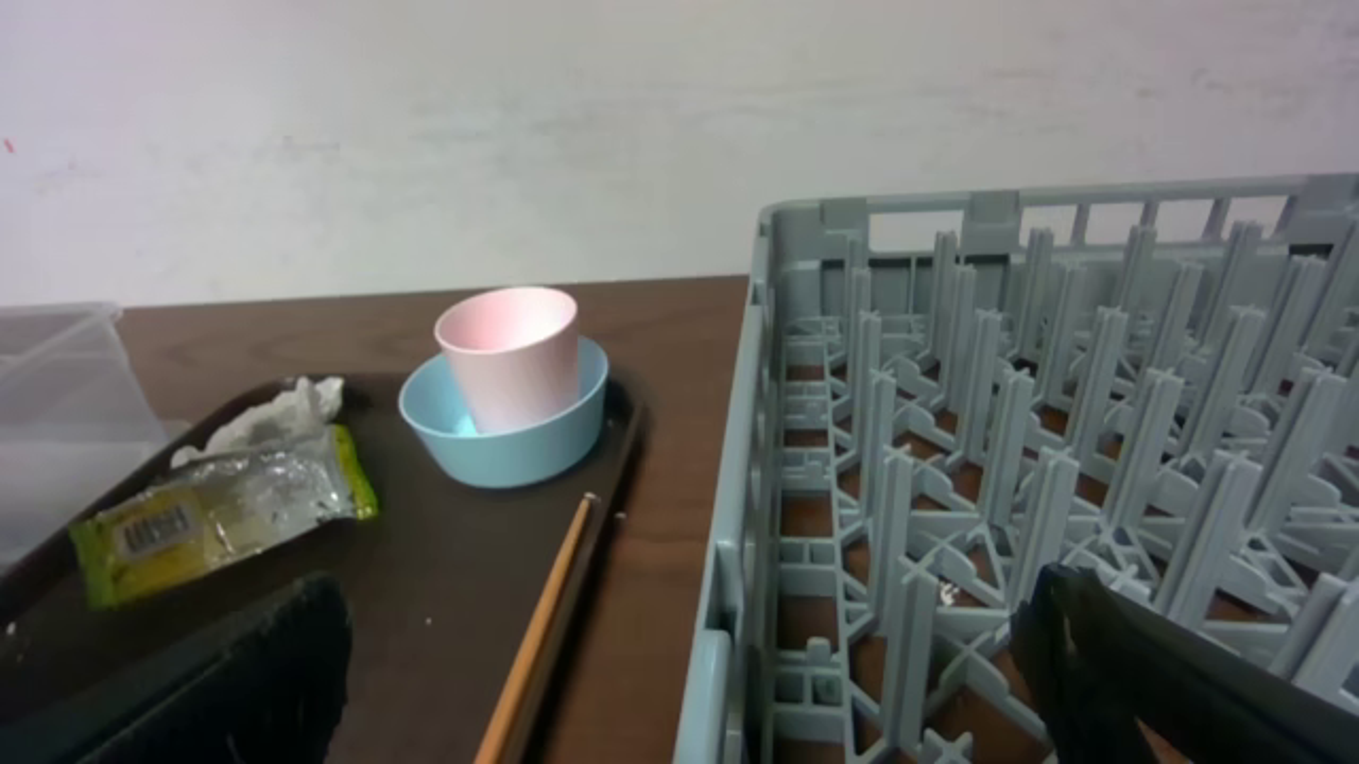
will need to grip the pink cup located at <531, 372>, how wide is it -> My estimate is 6.5 cm.
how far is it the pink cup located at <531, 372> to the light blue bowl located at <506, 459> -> ~4.9 cm
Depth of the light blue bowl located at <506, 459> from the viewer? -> 36.0 cm from the camera.
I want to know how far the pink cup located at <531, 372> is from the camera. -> Somewhere near 35.0 cm.
